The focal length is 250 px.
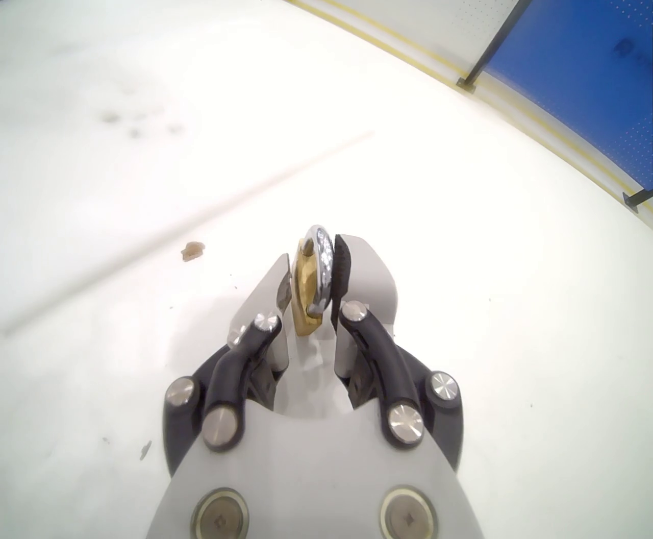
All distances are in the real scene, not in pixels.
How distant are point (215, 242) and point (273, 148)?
0.09 m

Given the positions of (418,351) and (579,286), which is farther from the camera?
(579,286)

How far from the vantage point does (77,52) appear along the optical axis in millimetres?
203

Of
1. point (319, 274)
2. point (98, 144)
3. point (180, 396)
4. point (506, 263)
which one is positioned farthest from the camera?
point (506, 263)

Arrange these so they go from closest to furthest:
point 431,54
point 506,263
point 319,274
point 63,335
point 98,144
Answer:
point 319,274, point 63,335, point 98,144, point 506,263, point 431,54

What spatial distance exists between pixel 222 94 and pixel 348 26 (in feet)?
6.54

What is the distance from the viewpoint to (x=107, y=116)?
0.18m

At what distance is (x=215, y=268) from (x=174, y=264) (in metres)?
0.02

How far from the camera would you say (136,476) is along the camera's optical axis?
104 mm

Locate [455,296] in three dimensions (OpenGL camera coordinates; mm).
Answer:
(100, -26, -177)

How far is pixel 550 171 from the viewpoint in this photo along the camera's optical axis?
271 millimetres

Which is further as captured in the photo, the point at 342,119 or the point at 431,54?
the point at 431,54

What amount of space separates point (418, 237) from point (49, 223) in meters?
0.25

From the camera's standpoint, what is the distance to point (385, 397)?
0.06 meters

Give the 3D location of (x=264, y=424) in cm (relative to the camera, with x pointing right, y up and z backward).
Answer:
(-1.4, -4.2, -6.1)

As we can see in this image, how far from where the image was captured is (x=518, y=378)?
6.34 inches

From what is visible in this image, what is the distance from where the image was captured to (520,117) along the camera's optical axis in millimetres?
1530

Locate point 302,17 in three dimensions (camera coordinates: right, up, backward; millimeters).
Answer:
(-21, 318, -302)

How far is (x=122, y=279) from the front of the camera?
137 mm

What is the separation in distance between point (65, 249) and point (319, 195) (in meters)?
0.16

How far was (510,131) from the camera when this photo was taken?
28.7 cm

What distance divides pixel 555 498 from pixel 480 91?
83.77 inches

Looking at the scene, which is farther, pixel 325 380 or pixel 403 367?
pixel 325 380
